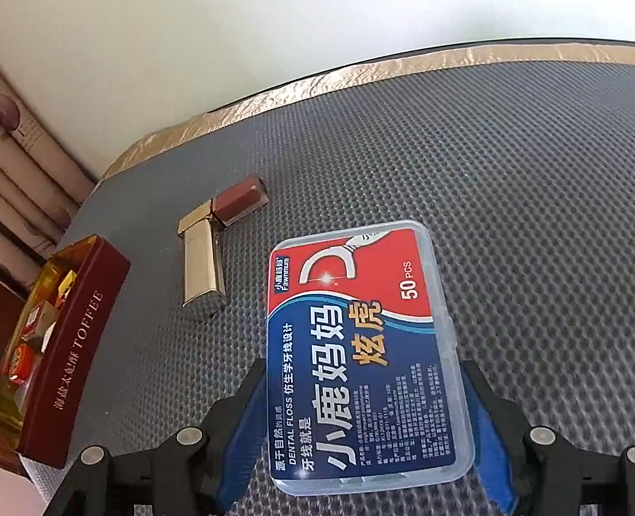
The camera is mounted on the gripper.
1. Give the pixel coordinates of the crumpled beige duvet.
Not found.
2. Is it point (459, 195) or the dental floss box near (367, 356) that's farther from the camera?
point (459, 195)
